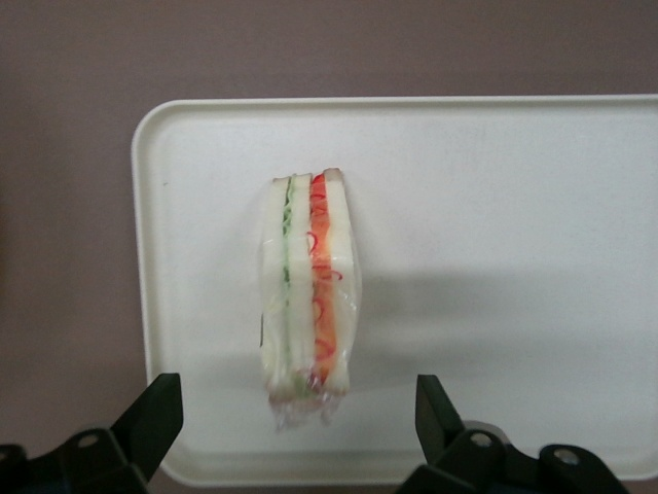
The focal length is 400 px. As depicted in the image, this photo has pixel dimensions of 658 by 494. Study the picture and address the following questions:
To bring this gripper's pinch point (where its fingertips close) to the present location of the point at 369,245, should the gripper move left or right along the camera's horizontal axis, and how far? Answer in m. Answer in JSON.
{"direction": "right", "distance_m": 0.038}

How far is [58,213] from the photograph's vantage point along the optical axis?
0.273 meters

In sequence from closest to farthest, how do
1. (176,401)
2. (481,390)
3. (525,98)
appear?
(176,401) → (525,98) → (481,390)

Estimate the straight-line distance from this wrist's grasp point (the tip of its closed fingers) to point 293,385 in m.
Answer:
0.021

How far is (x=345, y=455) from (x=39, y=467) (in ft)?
0.745

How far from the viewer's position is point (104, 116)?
0.266 m

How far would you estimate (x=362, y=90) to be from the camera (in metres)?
0.263

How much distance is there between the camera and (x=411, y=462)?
28.9 cm

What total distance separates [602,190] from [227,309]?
0.886 ft

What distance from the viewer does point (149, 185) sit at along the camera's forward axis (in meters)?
0.268

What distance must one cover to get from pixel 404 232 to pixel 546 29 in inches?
6.32

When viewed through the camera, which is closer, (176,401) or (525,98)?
(176,401)

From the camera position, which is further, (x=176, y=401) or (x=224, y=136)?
(x=224, y=136)

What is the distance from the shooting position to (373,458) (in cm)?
29.0

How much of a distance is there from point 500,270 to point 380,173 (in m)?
0.106

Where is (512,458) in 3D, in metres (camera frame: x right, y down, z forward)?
(0.046, 0.053, 0.101)

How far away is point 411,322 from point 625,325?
0.152 m

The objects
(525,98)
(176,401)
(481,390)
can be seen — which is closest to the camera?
(176,401)

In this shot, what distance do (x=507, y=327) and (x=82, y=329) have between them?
30.1cm

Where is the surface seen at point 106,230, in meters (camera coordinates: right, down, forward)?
(-0.156, -0.015, 0.274)

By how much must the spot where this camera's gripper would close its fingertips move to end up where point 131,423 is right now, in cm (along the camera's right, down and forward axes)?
(-4.5, -0.3, -5.0)

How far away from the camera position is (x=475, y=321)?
27.9cm

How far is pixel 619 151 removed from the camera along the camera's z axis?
267 millimetres

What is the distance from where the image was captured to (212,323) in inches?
11.02

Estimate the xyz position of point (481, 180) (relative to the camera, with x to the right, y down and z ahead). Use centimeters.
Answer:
(10.1, -4.8, 26.9)

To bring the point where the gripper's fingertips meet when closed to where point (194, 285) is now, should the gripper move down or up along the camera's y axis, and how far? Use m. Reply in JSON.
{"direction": "up", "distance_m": 0.029}

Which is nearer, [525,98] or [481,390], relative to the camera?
[525,98]
